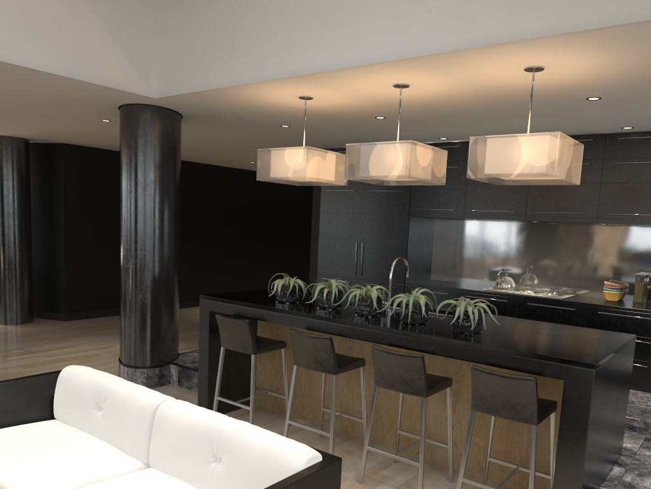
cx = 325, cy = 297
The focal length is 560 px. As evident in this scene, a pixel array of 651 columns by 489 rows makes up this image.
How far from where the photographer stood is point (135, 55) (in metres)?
4.74

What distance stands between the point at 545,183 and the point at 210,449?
2762 millimetres

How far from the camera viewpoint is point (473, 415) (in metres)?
3.28

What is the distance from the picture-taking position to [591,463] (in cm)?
310

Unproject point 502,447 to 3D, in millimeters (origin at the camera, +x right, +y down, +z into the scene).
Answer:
(1207, 1014, 3825)

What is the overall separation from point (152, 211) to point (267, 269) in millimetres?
6983

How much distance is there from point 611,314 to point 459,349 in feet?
10.1

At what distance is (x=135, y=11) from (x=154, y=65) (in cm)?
43

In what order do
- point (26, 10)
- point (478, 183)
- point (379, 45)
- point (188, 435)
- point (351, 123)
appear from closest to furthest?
point (188, 435), point (379, 45), point (26, 10), point (351, 123), point (478, 183)

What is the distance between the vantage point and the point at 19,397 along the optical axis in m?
3.23

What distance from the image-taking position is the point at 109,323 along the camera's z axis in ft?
29.1

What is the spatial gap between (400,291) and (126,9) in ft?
14.0

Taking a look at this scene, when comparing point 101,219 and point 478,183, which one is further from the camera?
point 101,219

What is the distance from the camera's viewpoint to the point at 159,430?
2.75 m

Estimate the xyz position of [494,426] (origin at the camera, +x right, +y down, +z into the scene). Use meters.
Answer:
(1.16, 0.88, 3.85)

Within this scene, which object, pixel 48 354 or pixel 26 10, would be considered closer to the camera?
pixel 26 10

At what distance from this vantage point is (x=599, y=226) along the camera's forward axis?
248 inches

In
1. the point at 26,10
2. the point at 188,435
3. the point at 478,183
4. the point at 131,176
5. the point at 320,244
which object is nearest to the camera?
the point at 188,435

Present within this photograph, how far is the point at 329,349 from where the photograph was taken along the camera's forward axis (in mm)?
3838

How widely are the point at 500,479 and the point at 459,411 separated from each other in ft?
1.71

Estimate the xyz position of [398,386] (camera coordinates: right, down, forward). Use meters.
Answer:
(0.46, 0.55, 3.55)

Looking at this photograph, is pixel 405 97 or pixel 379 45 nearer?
pixel 379 45

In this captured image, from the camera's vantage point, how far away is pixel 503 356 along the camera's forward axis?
3179 mm
